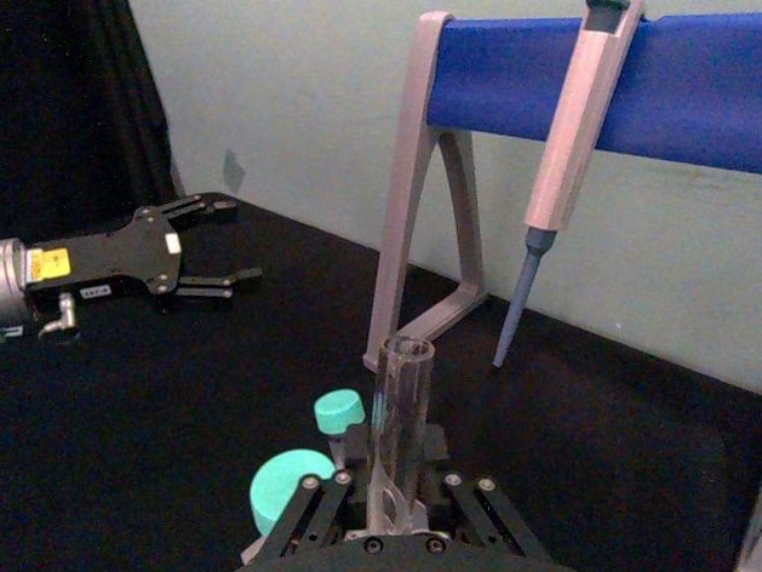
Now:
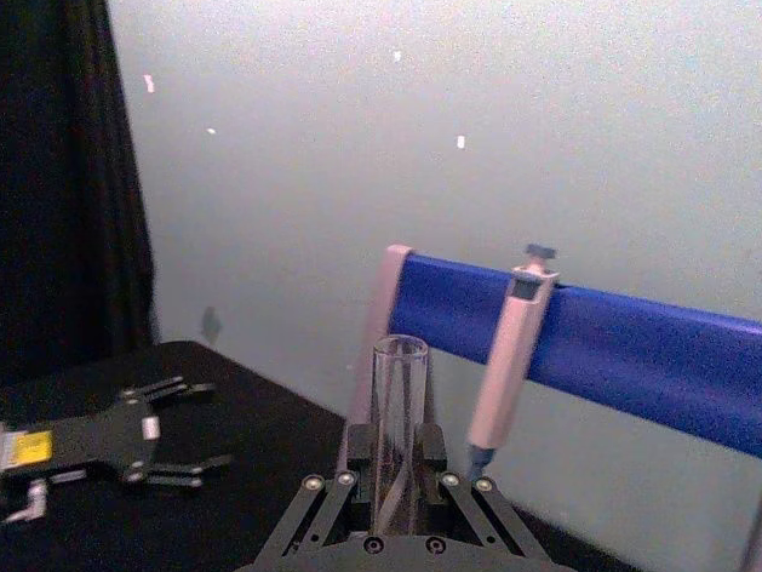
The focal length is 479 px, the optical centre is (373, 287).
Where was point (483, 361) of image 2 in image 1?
[543, 136]
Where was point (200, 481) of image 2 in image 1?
[230, 292]
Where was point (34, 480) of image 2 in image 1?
[60, 294]
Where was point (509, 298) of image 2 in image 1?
[582, 33]
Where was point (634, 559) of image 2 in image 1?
[692, 363]
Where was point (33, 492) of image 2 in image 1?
[61, 305]
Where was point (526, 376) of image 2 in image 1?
[596, 144]
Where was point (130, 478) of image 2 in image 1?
[156, 290]
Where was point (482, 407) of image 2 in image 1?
[543, 182]
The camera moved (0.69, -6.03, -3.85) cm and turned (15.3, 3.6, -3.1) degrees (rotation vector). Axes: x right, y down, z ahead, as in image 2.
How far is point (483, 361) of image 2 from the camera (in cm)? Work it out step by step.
Same point in image 1: (543, 136)
Lens distortion: small
With the camera's turn undone = (543, 136) rotated by (-15.3, -3.6, 3.1) degrees = (507, 278)
Disparity in y = 278 - 361 = -83 px
Pixels from centre = 278 - 287 = -9 px
Depth = (focal length * move down - pixels from centre * move ahead) / disparity = (479 * (-6.03) - (-9) * (-3.85)) / (-83) = (-2888.37 - 34.65) / (-83) = -2923.02 / (-83) = 35.2 cm
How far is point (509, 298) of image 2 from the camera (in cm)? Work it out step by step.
Same point in image 1: (582, 33)
Lens distortion: small
With the camera's turn undone = (582, 33) rotated by (-15.3, -3.6, 3.1) degrees = (539, 193)
Disparity in y = 193 - 298 = -105 px
Pixels from centre = 193 - 287 = -94 px
Depth = (focal length * move down - pixels from centre * move ahead) / disparity = (479 * (-6.03) - (-94) * (-3.85)) / (-105) = (-2888.37 - 361.9) / (-105) = -3250.27 / (-105) = 31.0 cm
